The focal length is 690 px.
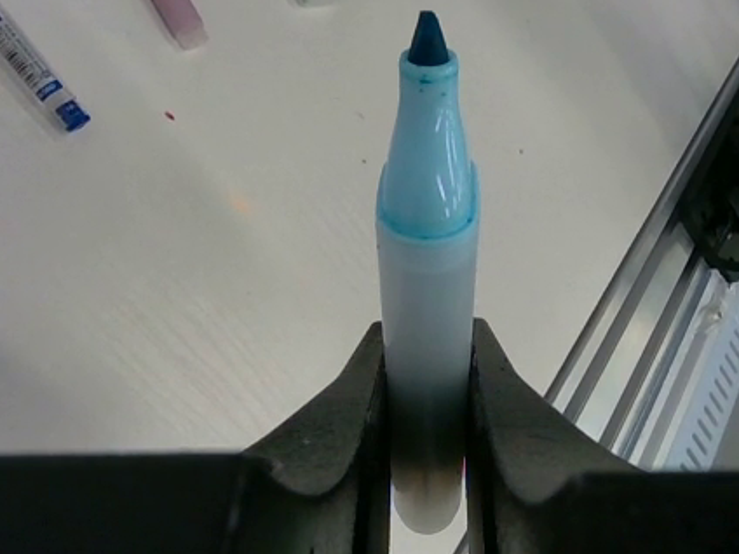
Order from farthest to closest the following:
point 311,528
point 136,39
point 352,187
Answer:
point 352,187, point 136,39, point 311,528

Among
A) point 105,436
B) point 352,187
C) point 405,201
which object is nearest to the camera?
point 405,201

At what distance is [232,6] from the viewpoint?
0.880 feet

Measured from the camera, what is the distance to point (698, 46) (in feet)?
1.542

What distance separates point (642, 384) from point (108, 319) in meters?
0.283

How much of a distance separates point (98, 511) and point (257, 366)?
222 mm

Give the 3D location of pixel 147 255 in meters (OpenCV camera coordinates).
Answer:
(-0.075, -0.008, 0.239)

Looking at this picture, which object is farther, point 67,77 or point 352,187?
point 352,187

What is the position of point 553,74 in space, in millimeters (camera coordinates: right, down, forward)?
(103, -114, 371)

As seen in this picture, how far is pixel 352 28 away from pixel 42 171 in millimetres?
143

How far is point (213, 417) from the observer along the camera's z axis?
0.244m

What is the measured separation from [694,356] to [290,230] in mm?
277

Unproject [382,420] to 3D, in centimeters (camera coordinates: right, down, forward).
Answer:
(0.2, 2.1, 10.2)

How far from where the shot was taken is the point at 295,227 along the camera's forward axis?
0.888ft

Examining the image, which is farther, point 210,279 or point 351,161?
point 351,161

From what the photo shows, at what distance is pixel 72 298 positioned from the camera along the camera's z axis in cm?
22.4

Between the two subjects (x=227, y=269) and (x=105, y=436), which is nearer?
(x=105, y=436)

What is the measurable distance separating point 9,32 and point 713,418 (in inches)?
16.19

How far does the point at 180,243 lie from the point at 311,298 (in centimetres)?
5.4

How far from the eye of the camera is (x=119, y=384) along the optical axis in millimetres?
229

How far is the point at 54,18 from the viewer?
23.2 centimetres

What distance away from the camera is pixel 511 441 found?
0.272 ft

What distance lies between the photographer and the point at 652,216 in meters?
0.406
